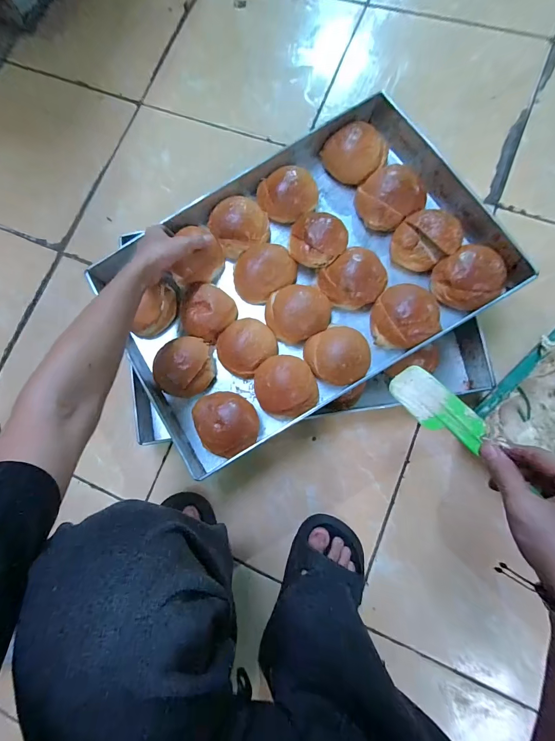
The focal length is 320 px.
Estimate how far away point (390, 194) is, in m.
0.528
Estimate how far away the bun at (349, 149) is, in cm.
56.5
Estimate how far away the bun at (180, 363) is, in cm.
52.7
